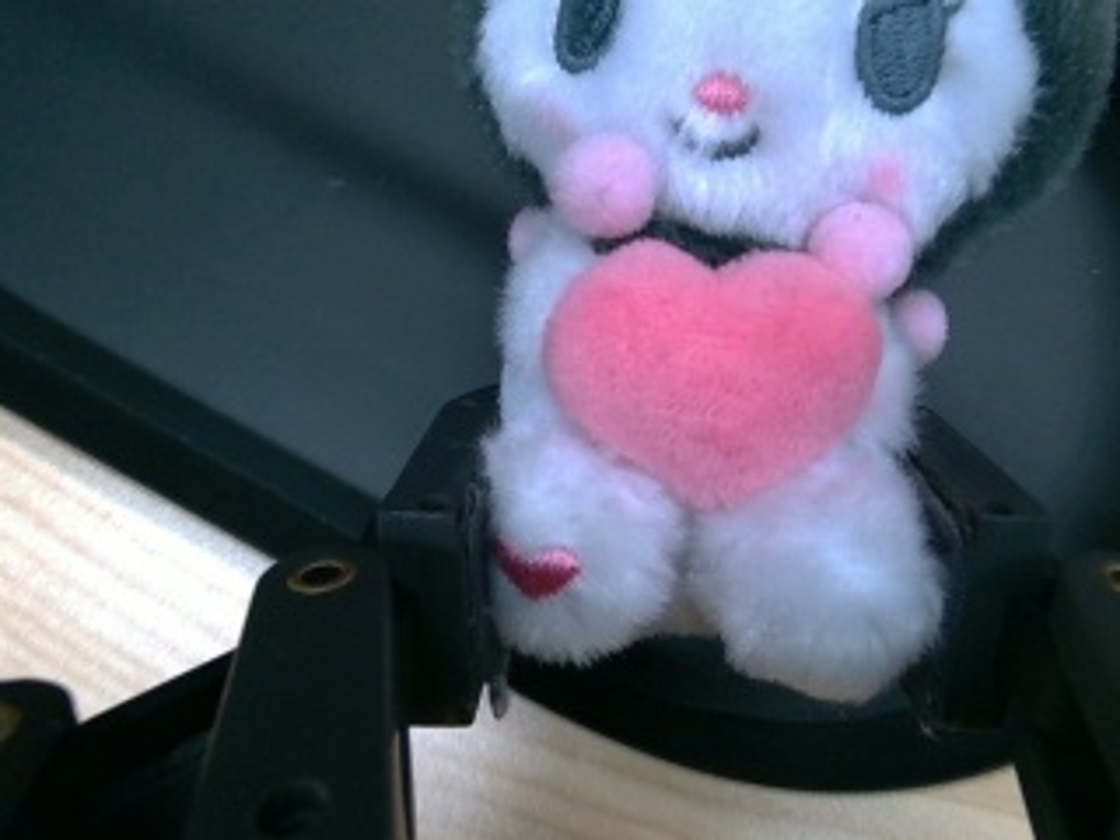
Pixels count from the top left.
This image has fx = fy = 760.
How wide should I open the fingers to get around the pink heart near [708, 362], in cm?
2.4 centimetres

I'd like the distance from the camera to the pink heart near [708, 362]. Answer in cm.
5.6 centimetres

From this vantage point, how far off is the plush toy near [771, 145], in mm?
60 millimetres

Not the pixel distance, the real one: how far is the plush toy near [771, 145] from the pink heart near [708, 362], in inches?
0.7 inches

